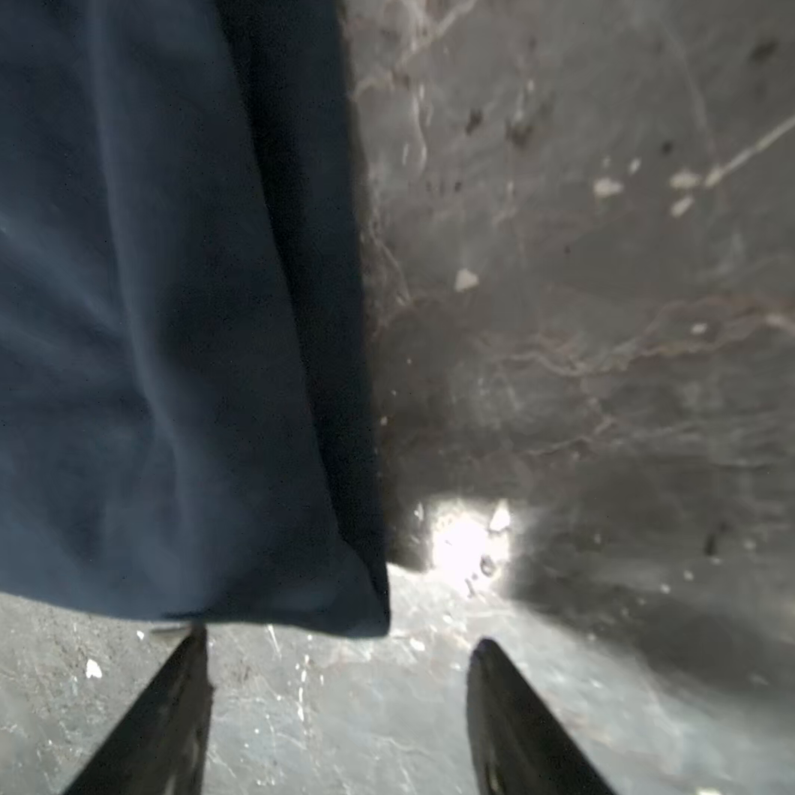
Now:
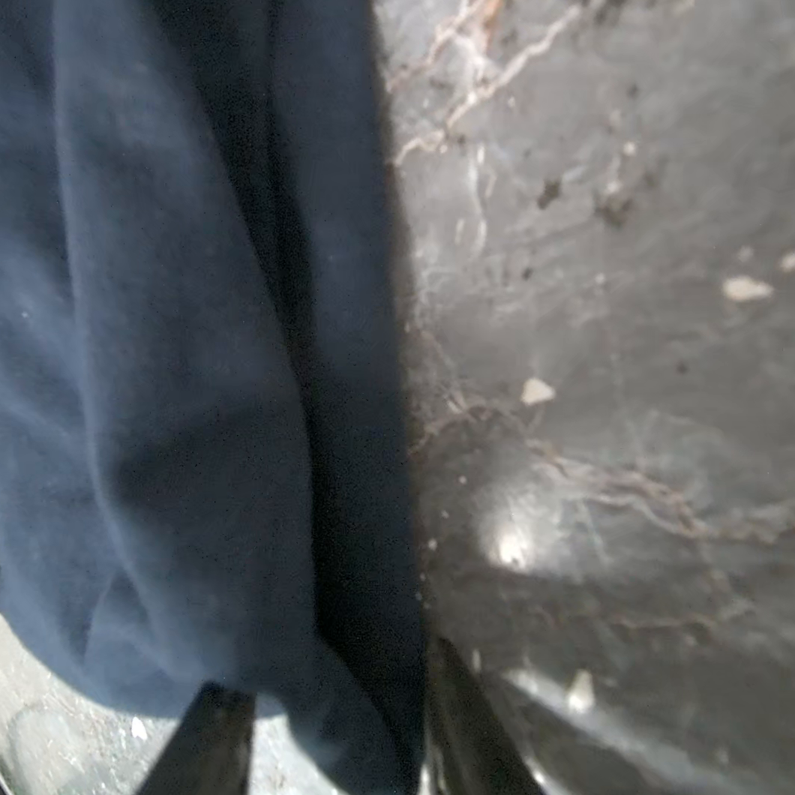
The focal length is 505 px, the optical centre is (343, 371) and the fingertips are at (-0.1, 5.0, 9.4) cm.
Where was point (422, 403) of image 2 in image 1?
[375, 301]
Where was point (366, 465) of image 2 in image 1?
[341, 348]
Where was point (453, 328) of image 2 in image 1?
[400, 235]
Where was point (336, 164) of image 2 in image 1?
[309, 93]
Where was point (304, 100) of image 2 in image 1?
[282, 37]
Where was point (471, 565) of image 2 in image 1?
[415, 432]
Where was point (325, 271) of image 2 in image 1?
[301, 185]
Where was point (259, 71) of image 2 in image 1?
[246, 9]
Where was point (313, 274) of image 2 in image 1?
[291, 187]
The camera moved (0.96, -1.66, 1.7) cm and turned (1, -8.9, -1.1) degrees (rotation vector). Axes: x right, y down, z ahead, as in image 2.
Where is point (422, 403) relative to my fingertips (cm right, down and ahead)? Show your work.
Match in image 1: (375, 301)
Lens distortion: small, but non-square pixels can throw off triangulation
Estimated depth: about 8.7 cm
Right of the camera = (x - centre x) * depth / focal length = (422 - 343) * 8.7 / 505 = 1.4 cm
Down from the camera = (y - centre y) * depth / focal length = (403 - 371) * 8.7 / 505 = 0.6 cm
From the fingertips = (right, down, depth) - fingertips = (1.4, 0.6, 8.7) - (-0.1, 5.0, 9.4) = (1.5, -4.4, -0.7) cm
Would the fingertips close on that exact spot? no
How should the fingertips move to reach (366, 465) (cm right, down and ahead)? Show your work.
Match in image 1: (341, 348)
Lens distortion: small, but non-square pixels can throw off triangulation
Estimated depth: about 8.9 cm
Right of the camera = (x - centre x) * depth / focal length = (366 - 343) * 8.9 / 505 = 0.4 cm
Down from the camera = (y - centre y) * depth / focal length = (465 - 371) * 8.9 / 505 = 1.7 cm
From the fingertips = (right, down, depth) - fingertips = (0.4, 1.7, 8.9) - (-0.1, 5.0, 9.4) = (0.5, -3.3, -0.5) cm
Would the fingertips close on that exact spot? no
